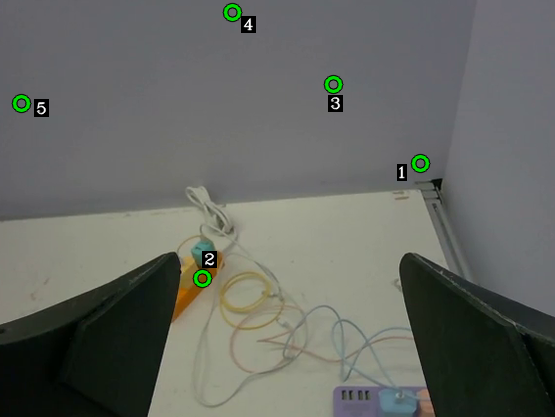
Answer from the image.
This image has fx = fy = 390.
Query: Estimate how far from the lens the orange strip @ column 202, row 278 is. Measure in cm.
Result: Looks like 70.6 cm.
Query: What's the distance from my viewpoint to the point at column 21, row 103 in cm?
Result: Maybe 79.7 cm.
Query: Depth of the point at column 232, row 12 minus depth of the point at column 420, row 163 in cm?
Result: Around -18.7 cm, I think.
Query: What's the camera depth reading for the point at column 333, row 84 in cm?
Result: Its depth is about 74.1 cm.
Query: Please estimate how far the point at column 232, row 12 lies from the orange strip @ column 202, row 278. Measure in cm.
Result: The distance is about 46.9 cm.
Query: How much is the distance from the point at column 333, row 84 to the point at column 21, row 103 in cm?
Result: About 63.1 cm.
